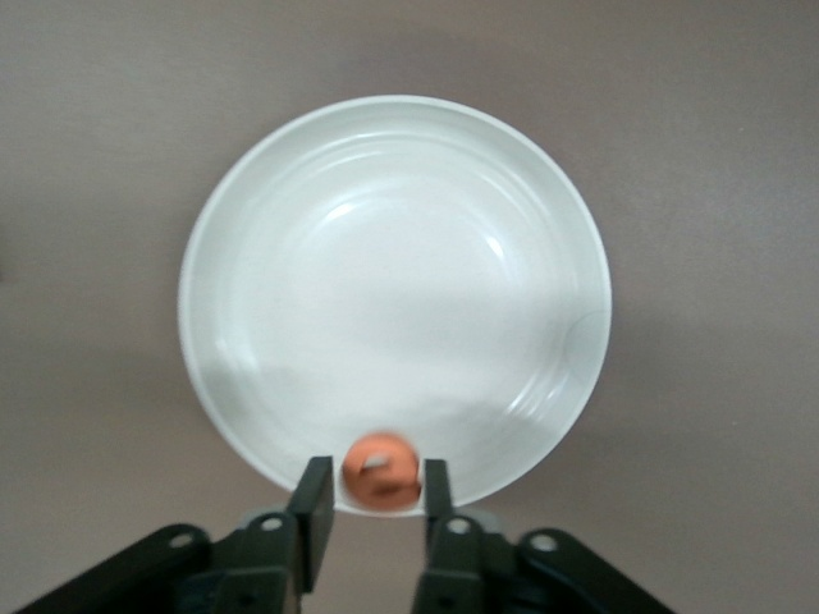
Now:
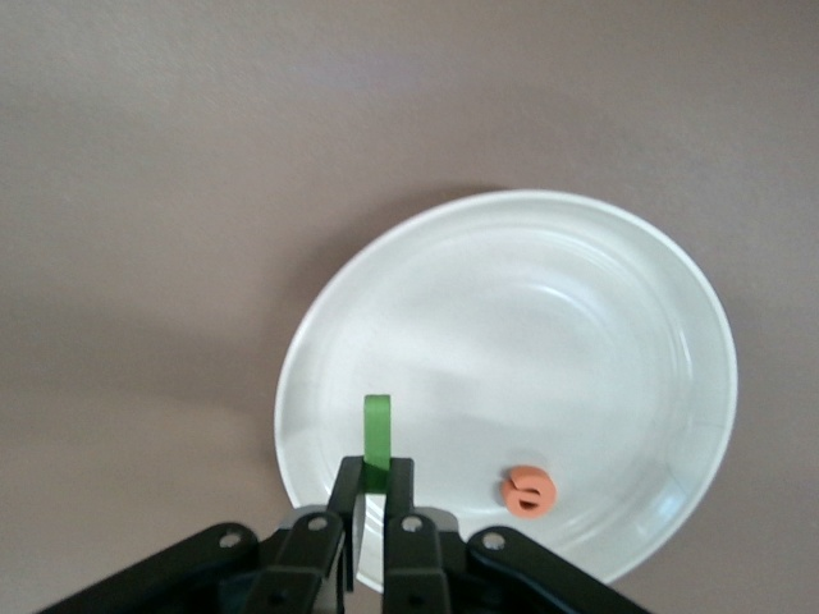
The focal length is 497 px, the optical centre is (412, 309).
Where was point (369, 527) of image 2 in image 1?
[285, 437]
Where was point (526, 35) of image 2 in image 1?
out of view
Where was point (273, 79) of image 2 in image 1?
[164, 34]
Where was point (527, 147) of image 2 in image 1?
[391, 73]
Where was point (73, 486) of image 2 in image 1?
[22, 416]
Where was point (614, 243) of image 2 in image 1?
[473, 146]
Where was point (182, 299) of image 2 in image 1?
[104, 234]
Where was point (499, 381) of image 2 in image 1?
[393, 290]
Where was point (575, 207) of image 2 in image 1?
[427, 114]
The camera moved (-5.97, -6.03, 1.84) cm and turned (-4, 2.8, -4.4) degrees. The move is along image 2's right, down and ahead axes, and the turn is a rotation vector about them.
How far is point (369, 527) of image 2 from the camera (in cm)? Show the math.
In image 1: (285, 437)
Lens distortion: small
Without the rotation = (285, 437) rotated by (4, -2.8, 4.4) degrees = (253, 391)
Disparity in y = 391 − 527 = -136 px
Pixels from centre = 391 − 309 = 82 px
Depth = (focal length × move down − pixels from centre × move ahead) ÷ disparity = (497 × (-6.03) − 82 × 1.84) ÷ (-136) = (-2996.91 − 150.88) ÷ (-136) = -3147.79 ÷ (-136) = 23.1 cm
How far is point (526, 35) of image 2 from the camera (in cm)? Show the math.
In image 1: out of view, so can't triangulate
Estimated depth ≈ 19.2 cm
